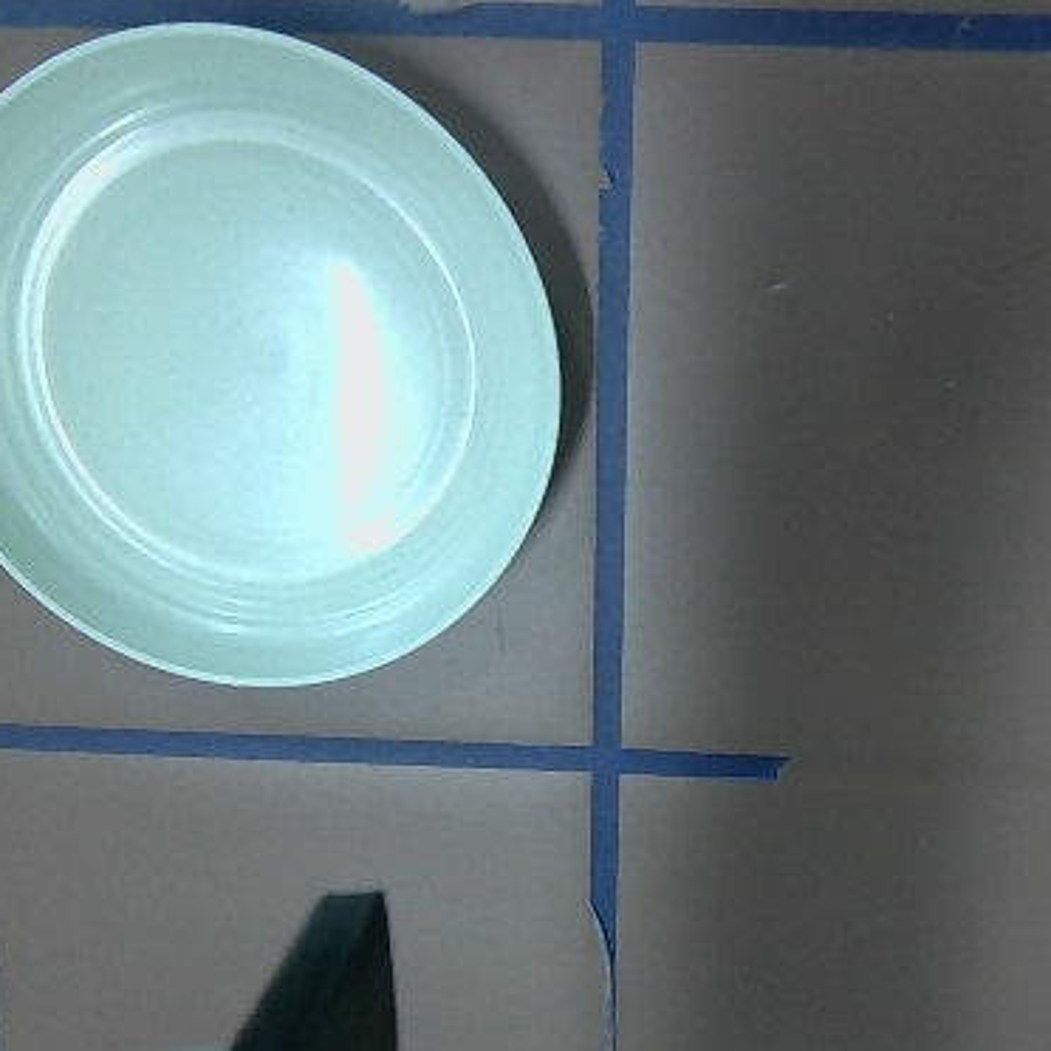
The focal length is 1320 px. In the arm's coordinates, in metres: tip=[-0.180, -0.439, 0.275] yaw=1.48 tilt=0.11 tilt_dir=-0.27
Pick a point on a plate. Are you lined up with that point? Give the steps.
Plate: pixel (235, 363)
Going straight down, the gripper lands at: (758, 458)
Offset right in the image ≈ -0.162 m
Offset up in the image ≈ 0.033 m
Image right, in the arm's axes = (cos(yaw), sin(yaw)) = (cos(1.48), sin(1.48)) = (0.091, 0.996)
Image up, in the arm's axes = (-sin(yaw), cos(yaw)) = (-0.996, 0.091)
Move = offset right * image right + offset up * image up = -0.162 * (0.091, 0.996) + 0.033 * (-0.996, 0.091) = (-0.048, -0.158) m
Target = tip + move = (-0.180, -0.439) + (-0.048, -0.158) = (-0.228, -0.597) m
Distance to move = sqrt((-0.048)^2 + (-0.158)^2) = 0.165 m
Lined up (within 0.02 m)? 0.165 >= 0.02, so no
